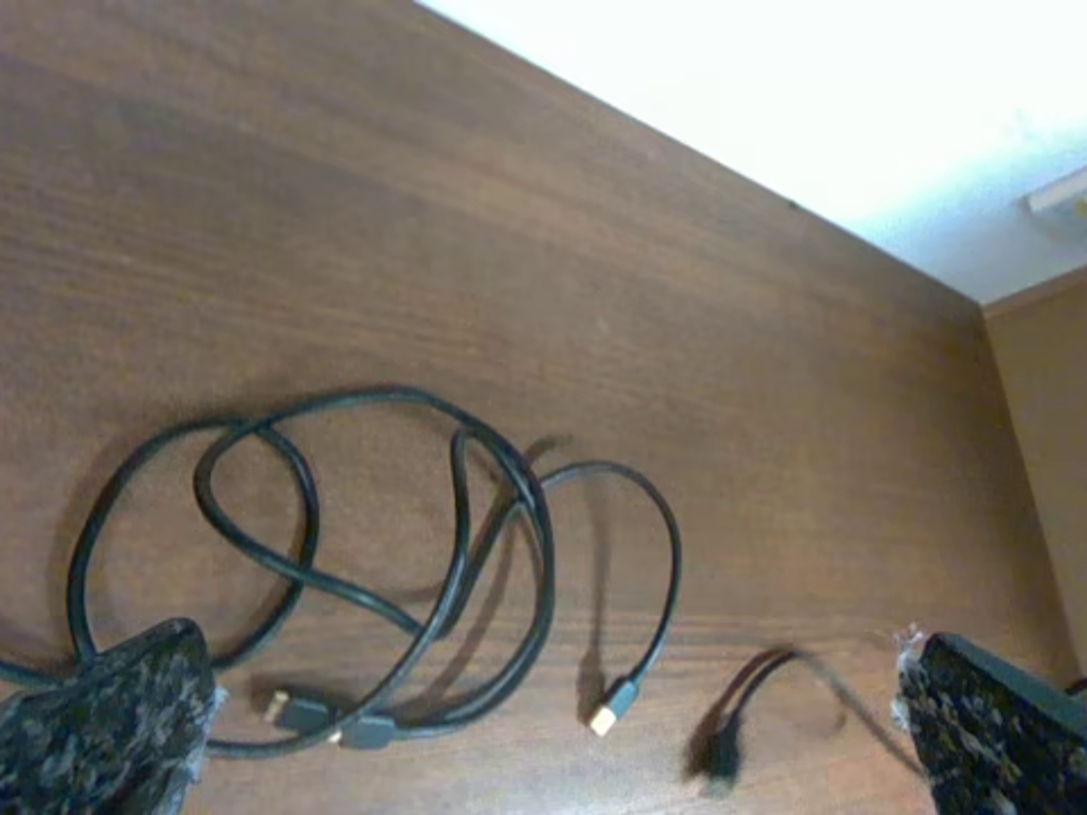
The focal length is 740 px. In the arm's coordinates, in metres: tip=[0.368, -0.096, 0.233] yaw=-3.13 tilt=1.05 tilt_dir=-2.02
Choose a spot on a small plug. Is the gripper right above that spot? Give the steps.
Small plug: at (623, 691)
Where the gripper would land: (170, 714)
Gap right in the picture ~ 0.221 m
Gap up in the picture ~ 0.019 m
Picture right, in the arm's axes = (cos(yaw), sin(yaw)) = (cos(-3.13), sin(-3.13)) = (-1.000, -0.012)
Picture up, in the arm's axes = (-sin(yaw), cos(yaw)) = (0.012, -1.000)
Move = gap right * picture right + gap up * picture up = 0.221 * (-1.000, -0.012) + 0.019 * (0.012, -1.000) = (-0.221, -0.022) m
Target = tip + move = (0.368, -0.096) + (-0.221, -0.022) = (0.147, -0.118) m
Distance to move = sqrt((-0.221)**2 + (-0.022)**2) = 0.222 m
Lined up (within 0.02 m)? 0.222 >= 0.02, so no
